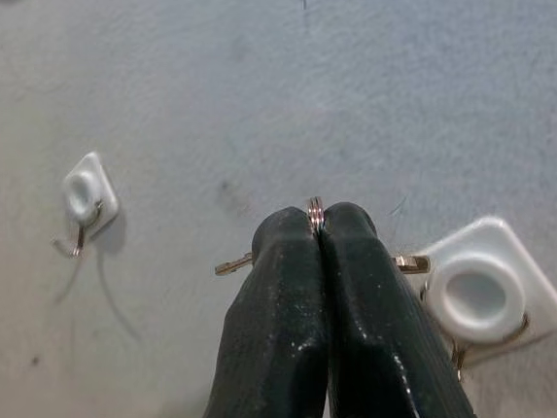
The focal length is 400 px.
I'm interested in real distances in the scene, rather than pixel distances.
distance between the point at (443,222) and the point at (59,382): 297mm
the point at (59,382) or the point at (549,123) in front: the point at (549,123)
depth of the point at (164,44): 197mm
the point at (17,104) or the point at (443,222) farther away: the point at (17,104)
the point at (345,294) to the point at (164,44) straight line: 178mm
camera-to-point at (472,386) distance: 135mm
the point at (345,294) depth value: 64mm
